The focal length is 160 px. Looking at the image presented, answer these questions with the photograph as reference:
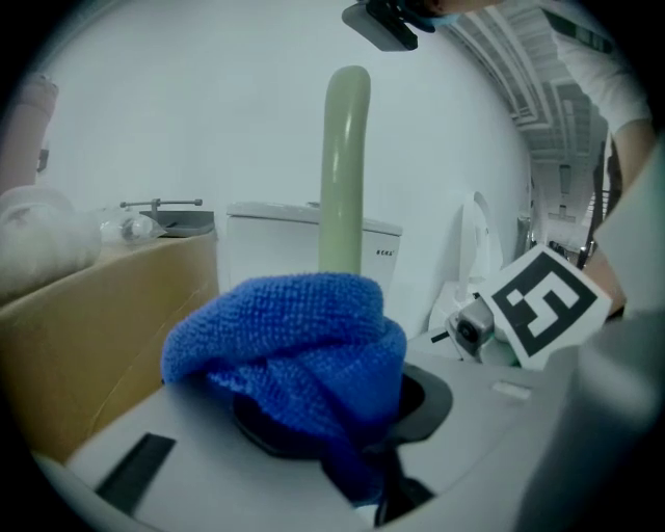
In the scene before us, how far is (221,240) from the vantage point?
41.2 centimetres

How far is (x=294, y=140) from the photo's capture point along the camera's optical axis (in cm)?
39.8

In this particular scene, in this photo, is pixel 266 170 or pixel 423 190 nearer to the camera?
pixel 266 170

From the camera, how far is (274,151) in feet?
1.28

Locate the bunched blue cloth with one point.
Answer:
[296, 354]

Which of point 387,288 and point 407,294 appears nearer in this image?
point 387,288

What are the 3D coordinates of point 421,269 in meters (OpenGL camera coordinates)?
(0.409, -0.026, -0.679)

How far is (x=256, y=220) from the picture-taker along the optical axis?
0.788 ft

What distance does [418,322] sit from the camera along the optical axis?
79.2 centimetres

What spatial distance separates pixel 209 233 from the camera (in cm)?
35.8

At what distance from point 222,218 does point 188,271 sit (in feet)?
0.67

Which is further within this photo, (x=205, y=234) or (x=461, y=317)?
(x=205, y=234)

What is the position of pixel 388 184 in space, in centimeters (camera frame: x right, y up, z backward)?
(19.8, 29.2, -52.2)

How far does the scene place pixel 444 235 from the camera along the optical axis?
0.67 metres

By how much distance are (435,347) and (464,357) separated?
0.03 metres

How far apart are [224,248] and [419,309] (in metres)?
0.90

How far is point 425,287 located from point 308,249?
2.268ft

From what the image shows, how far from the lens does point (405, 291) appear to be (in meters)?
0.69
